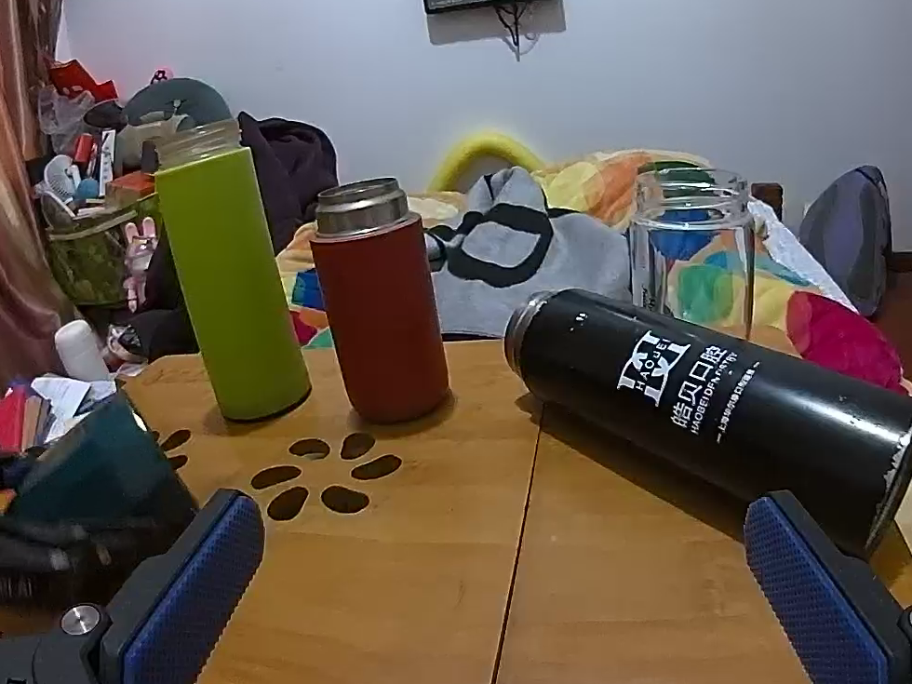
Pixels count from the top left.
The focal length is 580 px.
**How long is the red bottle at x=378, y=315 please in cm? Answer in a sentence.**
I'd put the red bottle at x=378, y=315 at 13.3 centimetres.

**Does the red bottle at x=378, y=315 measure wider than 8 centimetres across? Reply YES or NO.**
NO

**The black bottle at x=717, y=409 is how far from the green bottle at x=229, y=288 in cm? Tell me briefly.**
Roughly 26.7 centimetres in a straight line.

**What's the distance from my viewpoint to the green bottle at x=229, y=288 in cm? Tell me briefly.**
Estimated at 30.9 centimetres.

